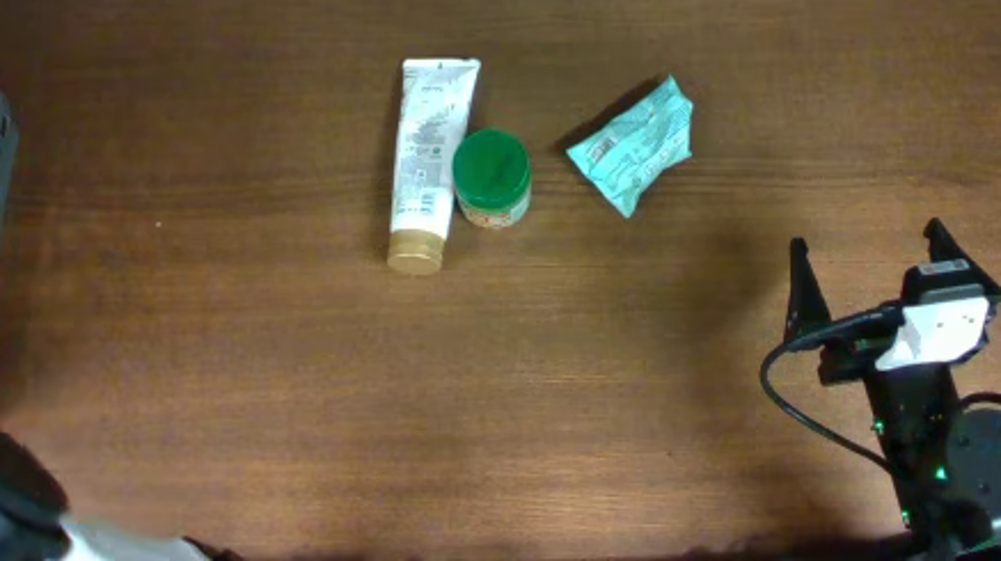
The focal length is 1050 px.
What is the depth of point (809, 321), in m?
0.70
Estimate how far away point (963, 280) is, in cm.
72.4
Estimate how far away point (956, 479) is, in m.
0.59
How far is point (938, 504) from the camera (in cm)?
63.4
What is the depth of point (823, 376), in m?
0.74
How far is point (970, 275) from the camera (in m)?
0.72
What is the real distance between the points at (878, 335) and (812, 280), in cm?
5.8
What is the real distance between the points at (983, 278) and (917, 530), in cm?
17.4
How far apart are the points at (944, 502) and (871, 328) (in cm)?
12.0
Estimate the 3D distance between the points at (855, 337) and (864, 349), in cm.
1.2
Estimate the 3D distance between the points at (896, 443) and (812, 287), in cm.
11.5
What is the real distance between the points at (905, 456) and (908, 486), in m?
0.02
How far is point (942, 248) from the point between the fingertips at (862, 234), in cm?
5.6
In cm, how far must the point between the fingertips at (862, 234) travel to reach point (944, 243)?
5.7
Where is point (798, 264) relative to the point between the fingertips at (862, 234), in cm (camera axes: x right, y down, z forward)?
-5.1, 2.0, -1.7
